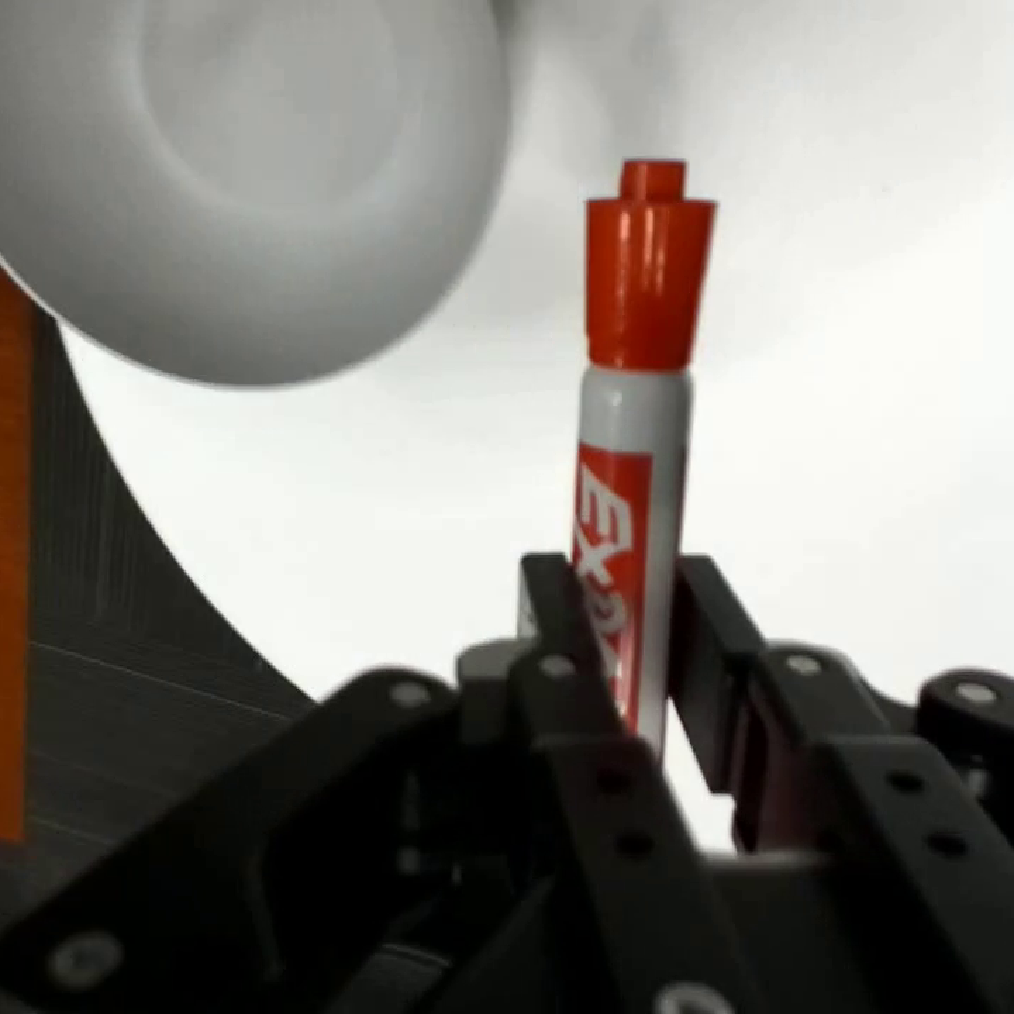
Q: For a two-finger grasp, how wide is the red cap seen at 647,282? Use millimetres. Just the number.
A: 16
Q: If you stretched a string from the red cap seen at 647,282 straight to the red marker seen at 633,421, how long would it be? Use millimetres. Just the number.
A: 20
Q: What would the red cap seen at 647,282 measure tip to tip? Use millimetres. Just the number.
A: 29
